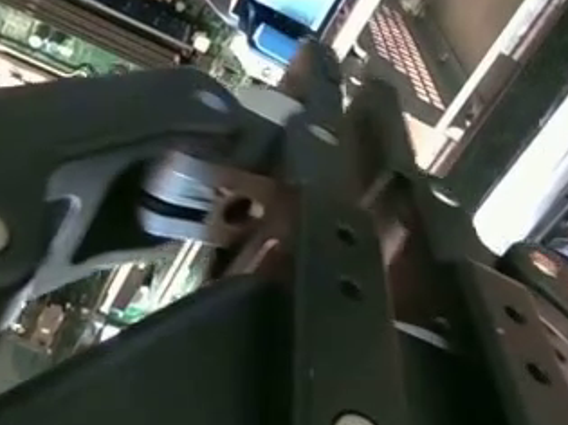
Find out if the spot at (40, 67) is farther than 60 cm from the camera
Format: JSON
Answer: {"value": false}
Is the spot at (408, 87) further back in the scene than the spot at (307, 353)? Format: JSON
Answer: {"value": true}
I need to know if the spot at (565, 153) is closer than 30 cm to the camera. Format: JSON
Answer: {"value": false}
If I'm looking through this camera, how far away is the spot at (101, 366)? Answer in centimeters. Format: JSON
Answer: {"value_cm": 6.8}
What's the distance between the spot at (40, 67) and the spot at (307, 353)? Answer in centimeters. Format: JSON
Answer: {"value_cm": 33.5}
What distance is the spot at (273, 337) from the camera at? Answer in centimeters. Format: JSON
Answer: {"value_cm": 8.0}
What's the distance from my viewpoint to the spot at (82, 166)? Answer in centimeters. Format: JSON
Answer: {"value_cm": 9.0}
